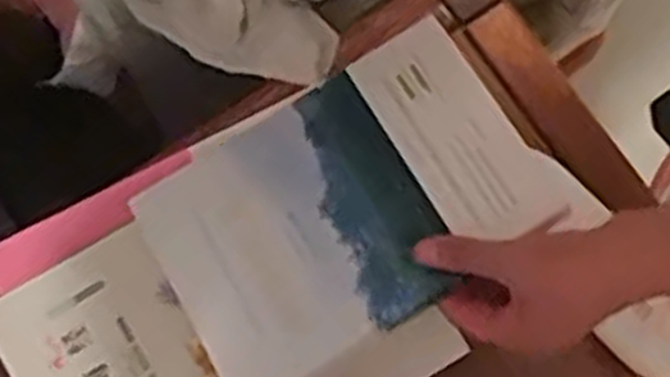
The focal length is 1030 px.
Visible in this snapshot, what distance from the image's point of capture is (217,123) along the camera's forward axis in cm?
64.7

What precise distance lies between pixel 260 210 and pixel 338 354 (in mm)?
93

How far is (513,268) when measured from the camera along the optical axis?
50.3 cm

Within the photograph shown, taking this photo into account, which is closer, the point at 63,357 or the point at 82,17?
the point at 63,357

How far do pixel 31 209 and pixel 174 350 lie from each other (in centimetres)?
20.8

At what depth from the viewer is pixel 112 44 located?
2.462ft

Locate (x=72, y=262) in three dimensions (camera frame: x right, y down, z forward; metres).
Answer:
(-0.155, 0.044, 0.608)

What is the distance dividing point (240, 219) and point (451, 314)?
0.130 m

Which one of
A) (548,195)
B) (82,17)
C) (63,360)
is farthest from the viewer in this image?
(82,17)

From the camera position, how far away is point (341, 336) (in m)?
0.548

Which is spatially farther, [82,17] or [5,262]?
[82,17]

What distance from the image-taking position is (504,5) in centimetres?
67.4

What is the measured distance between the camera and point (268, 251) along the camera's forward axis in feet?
1.867

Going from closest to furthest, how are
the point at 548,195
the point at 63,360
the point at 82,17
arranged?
the point at 548,195, the point at 63,360, the point at 82,17

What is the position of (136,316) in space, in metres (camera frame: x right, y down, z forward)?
(-0.117, 0.076, 0.606)

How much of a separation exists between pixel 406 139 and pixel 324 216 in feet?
0.205

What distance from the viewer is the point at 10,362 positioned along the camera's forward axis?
0.591 m

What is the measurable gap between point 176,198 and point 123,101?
195 mm

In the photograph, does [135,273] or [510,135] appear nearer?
[510,135]

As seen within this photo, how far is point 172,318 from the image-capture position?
0.608 m

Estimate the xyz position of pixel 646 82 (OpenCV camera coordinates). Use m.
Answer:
(0.353, -0.119, 1.161)

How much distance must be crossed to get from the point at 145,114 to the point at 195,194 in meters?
0.200

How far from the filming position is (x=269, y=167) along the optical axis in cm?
58.8
